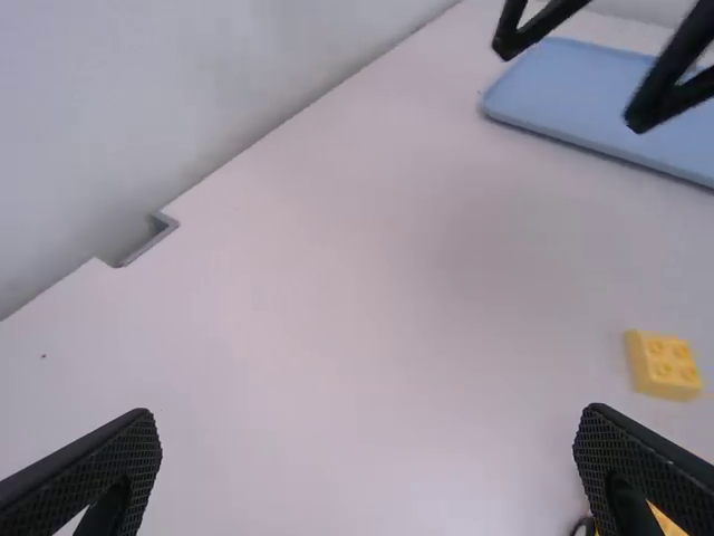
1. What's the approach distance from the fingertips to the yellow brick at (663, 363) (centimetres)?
Approximately 15.4cm.
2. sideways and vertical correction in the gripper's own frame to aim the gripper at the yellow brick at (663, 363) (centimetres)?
19.1cm to the right, 10.2cm down.
